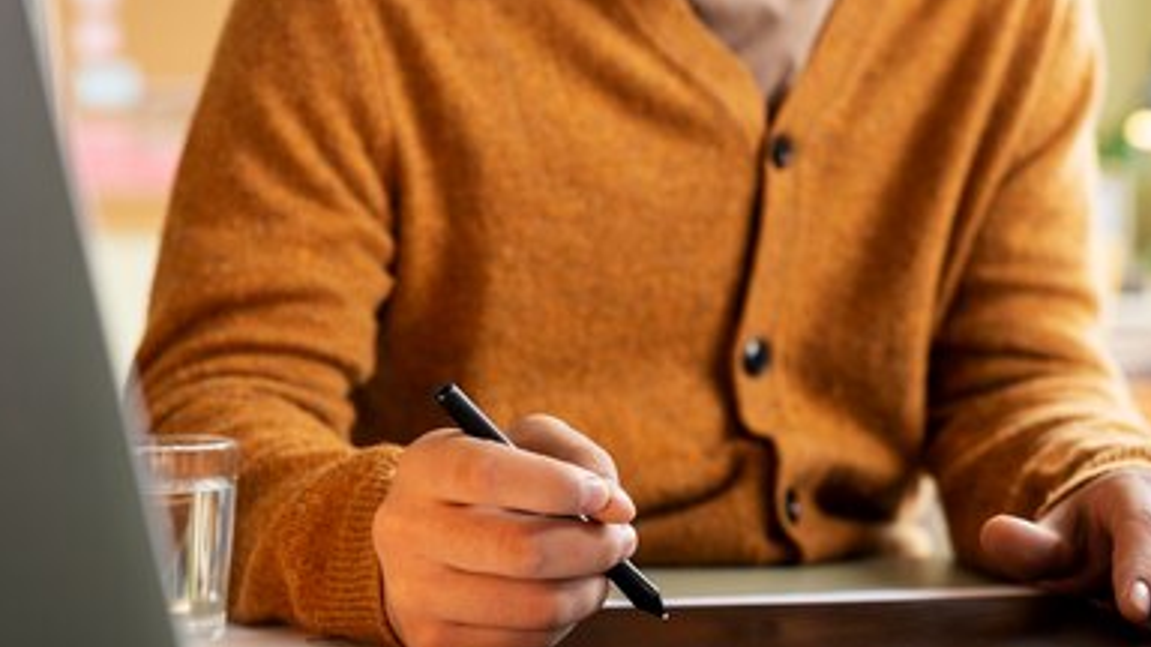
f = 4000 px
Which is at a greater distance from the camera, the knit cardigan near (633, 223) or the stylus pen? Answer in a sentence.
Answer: In this photo, of the knit cardigan near (633, 223) and the stylus pen, the more distant one is the knit cardigan.
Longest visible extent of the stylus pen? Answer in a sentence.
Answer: A ruler laid along the stylus pen would read about 0.15 m.
